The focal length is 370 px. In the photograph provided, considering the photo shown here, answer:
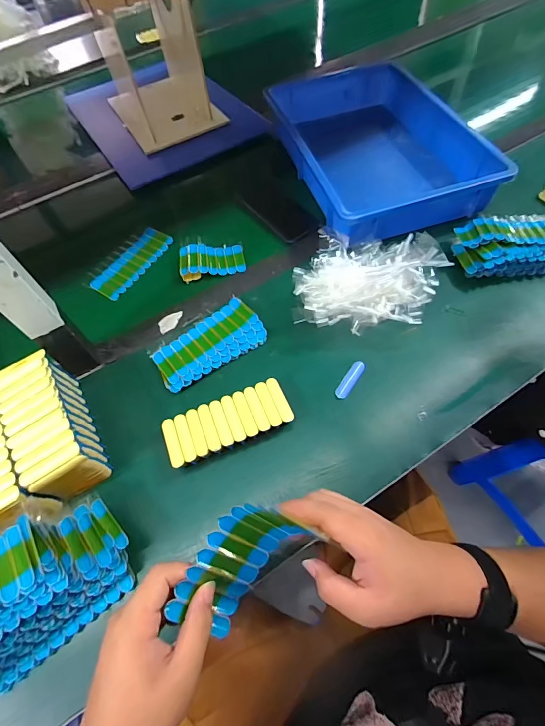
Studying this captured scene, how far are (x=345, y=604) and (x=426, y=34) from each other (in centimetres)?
255.4

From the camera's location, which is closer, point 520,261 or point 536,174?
point 520,261

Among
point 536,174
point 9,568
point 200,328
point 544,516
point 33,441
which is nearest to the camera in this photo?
point 9,568

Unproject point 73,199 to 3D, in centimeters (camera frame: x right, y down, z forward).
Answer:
(-66.8, -55.0, 124.8)

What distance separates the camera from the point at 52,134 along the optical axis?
3.944ft

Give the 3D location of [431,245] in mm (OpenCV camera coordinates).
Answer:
(203, -151, 475)

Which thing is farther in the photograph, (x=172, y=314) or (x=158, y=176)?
(x=158, y=176)

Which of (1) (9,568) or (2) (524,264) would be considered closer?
(1) (9,568)

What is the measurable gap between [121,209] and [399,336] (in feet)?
3.755

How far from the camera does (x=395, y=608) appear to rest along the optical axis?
284 mm

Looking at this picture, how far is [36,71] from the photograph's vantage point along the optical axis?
107.5cm

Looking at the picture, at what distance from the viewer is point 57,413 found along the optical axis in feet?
1.342

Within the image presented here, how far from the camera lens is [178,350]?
0.524 metres

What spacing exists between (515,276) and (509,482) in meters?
0.908

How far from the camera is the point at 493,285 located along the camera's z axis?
578 mm

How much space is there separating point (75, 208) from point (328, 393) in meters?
1.213

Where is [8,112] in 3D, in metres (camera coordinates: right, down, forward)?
(-0.808, -0.768, 1.137)

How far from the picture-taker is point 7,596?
32.7cm

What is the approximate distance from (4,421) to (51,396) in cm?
5.7

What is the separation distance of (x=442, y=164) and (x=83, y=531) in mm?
827

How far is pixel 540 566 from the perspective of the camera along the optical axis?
1.147 feet

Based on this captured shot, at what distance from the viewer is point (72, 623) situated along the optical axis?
0.376 meters

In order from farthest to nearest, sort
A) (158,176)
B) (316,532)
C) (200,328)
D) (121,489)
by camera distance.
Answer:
1. (158,176)
2. (200,328)
3. (121,489)
4. (316,532)
